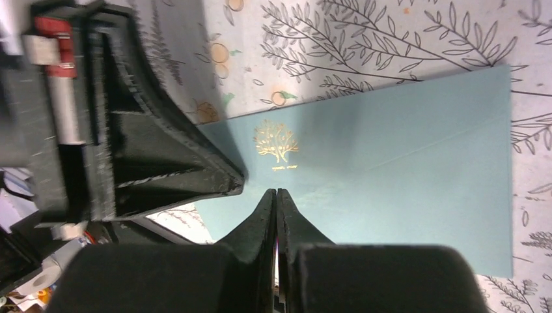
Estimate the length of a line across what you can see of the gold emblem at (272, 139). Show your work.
True span: about 2.4 cm
Edge pixels: (258, 125), (286, 153)
Span in pixels = sqrt((286 - 258)^2 + (153 - 125)^2) = 40 px
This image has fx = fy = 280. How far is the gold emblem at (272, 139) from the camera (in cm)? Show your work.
Distance = focal length * true span / span in pixels = 280 * 2.4 / 40 = 16.8 cm
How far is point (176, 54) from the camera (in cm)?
17.3
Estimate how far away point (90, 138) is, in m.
0.119
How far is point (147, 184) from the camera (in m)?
0.162
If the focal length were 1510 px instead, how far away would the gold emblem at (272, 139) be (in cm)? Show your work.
Distance = focal length * true span / span in pixels = 1510 * 2.4 / 40 = 90.6 cm
